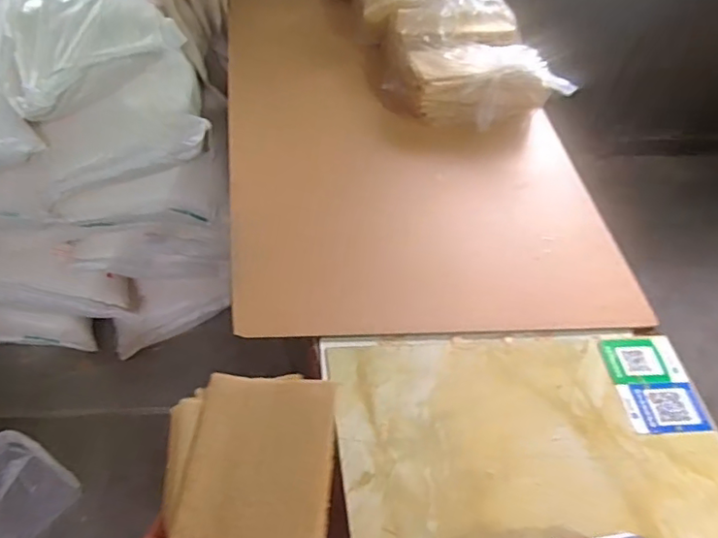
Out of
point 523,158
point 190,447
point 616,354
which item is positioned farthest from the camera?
point 523,158

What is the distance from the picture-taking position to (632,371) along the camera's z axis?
0.95 m

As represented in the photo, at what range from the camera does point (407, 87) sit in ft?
4.13

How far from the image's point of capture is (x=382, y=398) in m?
0.84

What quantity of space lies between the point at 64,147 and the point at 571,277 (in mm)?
1076

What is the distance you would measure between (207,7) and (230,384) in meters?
1.23

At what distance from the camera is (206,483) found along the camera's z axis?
1.462 feet

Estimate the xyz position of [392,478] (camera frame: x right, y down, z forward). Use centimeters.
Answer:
(4.4, 28.1, 76.6)

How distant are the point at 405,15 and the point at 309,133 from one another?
341 millimetres

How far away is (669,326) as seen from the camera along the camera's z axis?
196.3cm

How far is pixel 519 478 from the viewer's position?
0.80m

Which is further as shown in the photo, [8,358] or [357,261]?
[8,358]

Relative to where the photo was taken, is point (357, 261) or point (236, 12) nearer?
point (357, 261)

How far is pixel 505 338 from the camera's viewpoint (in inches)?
37.80

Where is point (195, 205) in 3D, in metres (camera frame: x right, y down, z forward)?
(-0.399, -0.153, 1.379)

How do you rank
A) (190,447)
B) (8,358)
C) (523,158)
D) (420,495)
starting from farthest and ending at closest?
(8,358), (523,158), (420,495), (190,447)

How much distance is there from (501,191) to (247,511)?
2.977 ft

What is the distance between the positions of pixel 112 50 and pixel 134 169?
0.840ft

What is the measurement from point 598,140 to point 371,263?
1.60 m

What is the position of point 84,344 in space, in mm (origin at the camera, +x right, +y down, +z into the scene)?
(-789, 218, 1578)

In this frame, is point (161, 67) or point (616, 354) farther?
point (161, 67)

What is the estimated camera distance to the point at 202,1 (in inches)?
55.84

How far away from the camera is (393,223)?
3.585ft
